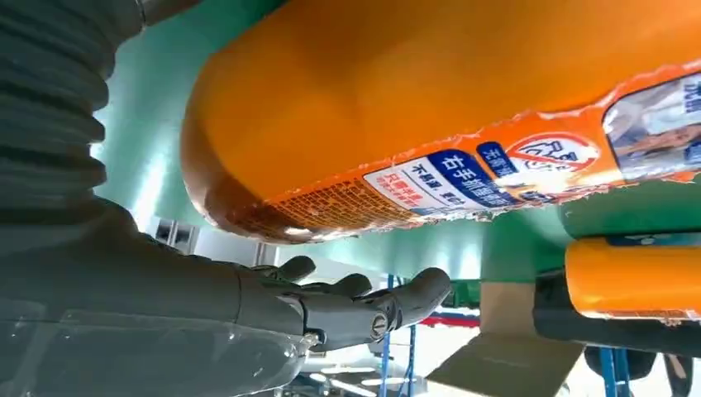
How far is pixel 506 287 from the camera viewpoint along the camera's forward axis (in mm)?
759

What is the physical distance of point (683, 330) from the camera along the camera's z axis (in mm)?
410

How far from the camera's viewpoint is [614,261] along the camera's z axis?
12.65 inches

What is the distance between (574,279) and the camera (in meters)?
0.342
